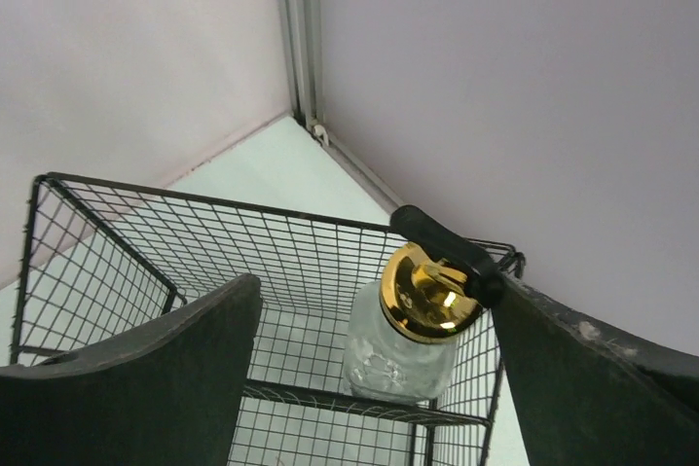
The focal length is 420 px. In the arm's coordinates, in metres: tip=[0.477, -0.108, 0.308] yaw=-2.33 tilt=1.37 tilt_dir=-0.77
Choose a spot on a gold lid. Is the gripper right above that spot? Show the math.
Gold lid: at (428, 308)
Spot straight below the gripper: (362, 392)
Error right in the image ≈ 0.017 m
Error up in the image ≈ -0.012 m (measured parallel to the ground, though from here the point appears above the landing spot)
Image right, in the arm's axes = (cos(yaw), sin(yaw)) = (cos(-2.33), sin(-2.33)) = (-0.688, -0.725)
Image up, in the arm's axes = (-sin(yaw), cos(yaw)) = (0.725, -0.688)
Move = error right × image right + error up × image up = 0.017 × (-0.688, -0.725) + (-0.012) × (0.725, -0.688) = (-0.020, -0.004) m
Goal = tip + move = (0.477, -0.108) + (-0.020, -0.004) = (0.457, -0.112) m
Length of the move = √((-0.020)² + (-0.004)²) = 0.02040 m
Lined up (within 0.02 m)? 0.02040 ≥ 0.02, so no
